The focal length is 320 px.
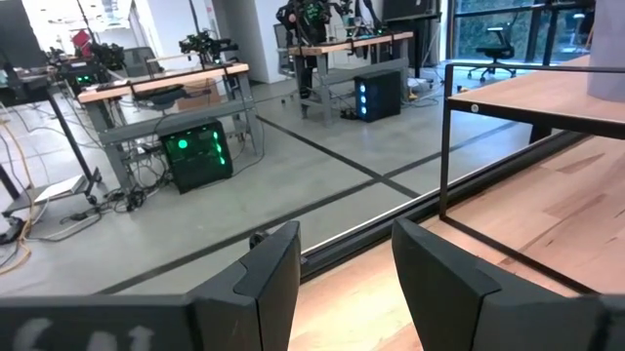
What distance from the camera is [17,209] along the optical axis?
7.494 feet

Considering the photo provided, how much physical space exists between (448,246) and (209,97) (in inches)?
119.88

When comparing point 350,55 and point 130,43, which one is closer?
point 350,55

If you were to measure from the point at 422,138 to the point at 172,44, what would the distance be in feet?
10.701

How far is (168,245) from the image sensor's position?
5.965ft

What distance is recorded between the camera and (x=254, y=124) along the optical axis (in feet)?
9.122

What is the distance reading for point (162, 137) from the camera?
2255 millimetres

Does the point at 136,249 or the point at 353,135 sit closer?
the point at 136,249

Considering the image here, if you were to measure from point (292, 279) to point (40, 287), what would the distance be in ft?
7.076

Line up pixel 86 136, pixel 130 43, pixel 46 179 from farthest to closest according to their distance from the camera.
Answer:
pixel 130 43 > pixel 86 136 > pixel 46 179

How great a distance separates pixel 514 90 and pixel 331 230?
150.2 cm

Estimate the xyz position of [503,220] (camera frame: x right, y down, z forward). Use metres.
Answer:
(0.219, 0.049, 0.366)

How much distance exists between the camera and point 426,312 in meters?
0.081

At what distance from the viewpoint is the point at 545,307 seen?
0.043 metres

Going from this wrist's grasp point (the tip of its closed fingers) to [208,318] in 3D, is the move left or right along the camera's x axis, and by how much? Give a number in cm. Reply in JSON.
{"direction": "left", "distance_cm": 2.3}

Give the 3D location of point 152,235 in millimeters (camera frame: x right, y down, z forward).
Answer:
(-995, 346, 1921)

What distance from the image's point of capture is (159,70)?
2.463m

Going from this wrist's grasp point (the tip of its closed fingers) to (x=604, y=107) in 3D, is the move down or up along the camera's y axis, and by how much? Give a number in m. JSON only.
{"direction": "up", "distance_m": 0.073}

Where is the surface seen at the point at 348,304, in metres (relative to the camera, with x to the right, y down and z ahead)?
(0.029, 0.114, 0.286)

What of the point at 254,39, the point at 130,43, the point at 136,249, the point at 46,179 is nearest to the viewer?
the point at 136,249

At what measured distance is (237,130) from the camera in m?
2.952

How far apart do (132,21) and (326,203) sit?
3675 millimetres

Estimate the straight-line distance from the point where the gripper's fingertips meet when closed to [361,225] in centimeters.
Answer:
26.1

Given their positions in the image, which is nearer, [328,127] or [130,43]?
[328,127]

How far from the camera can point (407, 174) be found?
7.378 ft

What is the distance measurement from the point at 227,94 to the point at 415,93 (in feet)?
7.915

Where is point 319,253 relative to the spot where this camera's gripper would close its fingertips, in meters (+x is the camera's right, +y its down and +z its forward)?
(-0.006, 0.060, 0.225)
